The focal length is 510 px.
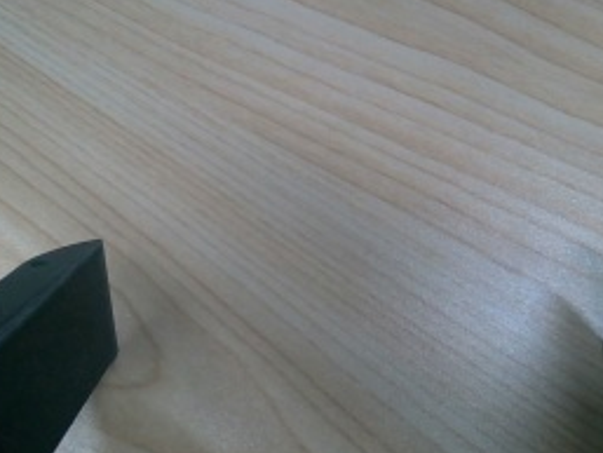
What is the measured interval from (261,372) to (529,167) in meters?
0.098

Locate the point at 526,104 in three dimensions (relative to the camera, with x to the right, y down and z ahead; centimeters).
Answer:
(7.3, -3.9, 16.2)

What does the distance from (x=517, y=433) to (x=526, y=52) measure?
125 mm

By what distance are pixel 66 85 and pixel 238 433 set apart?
12.2cm

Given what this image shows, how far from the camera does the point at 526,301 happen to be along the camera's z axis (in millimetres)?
132

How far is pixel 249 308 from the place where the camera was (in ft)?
0.431

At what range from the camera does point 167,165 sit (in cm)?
15.1

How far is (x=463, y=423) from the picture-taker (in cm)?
11.9

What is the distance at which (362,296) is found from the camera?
13.1 centimetres

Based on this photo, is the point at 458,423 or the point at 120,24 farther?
the point at 120,24

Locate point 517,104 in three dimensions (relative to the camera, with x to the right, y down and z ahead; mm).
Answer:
(70, -39, 162)

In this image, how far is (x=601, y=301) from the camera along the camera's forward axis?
132 mm

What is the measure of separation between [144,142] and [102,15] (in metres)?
0.061

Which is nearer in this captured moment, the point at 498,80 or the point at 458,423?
the point at 458,423

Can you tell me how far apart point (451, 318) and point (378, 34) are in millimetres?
103

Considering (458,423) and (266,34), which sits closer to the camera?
(458,423)

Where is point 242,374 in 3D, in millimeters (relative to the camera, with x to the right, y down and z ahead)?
(-14, 36, 124)

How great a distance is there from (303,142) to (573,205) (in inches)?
3.17

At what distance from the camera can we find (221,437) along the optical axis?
0.118 meters

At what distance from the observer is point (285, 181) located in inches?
5.80

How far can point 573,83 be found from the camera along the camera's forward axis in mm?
167
